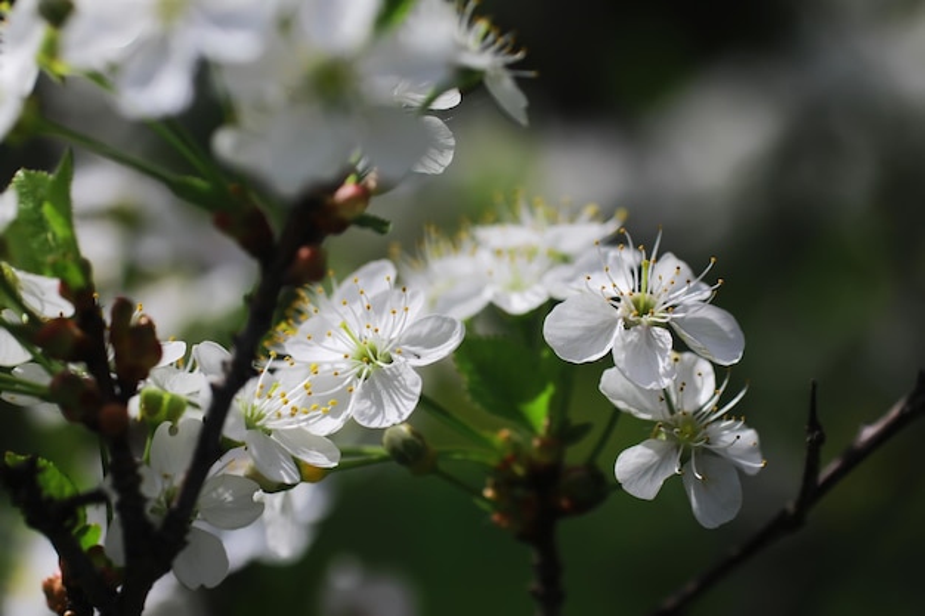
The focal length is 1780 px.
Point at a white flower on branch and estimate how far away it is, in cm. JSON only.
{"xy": [642, 316], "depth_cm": 23.2}
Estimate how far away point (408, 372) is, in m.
0.230
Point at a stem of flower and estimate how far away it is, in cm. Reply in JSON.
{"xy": [104, 149], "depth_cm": 20.3}
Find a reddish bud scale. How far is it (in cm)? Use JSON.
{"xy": [132, 343], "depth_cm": 21.2}
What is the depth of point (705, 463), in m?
0.230
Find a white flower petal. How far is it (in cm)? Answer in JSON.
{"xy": [155, 77], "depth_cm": 19.0}
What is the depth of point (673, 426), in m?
0.233
